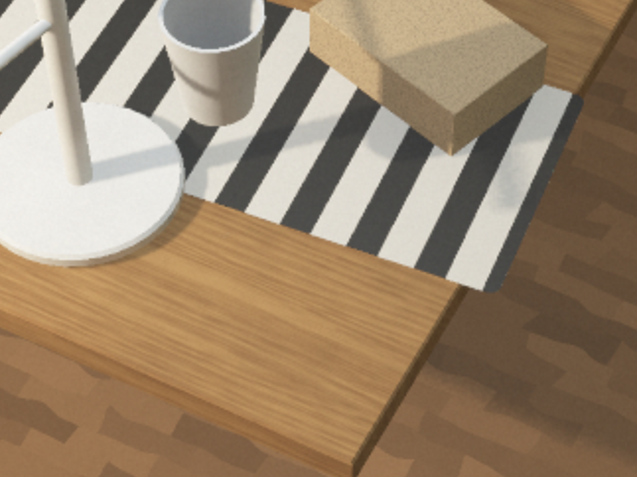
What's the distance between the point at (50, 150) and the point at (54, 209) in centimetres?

6 centimeters

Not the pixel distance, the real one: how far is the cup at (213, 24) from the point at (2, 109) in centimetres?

22 centimeters

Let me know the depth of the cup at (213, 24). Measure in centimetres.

132 centimeters

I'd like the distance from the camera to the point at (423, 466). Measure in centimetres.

211 centimeters

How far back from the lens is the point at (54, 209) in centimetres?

136 centimeters

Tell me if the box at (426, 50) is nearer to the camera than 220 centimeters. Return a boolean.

true

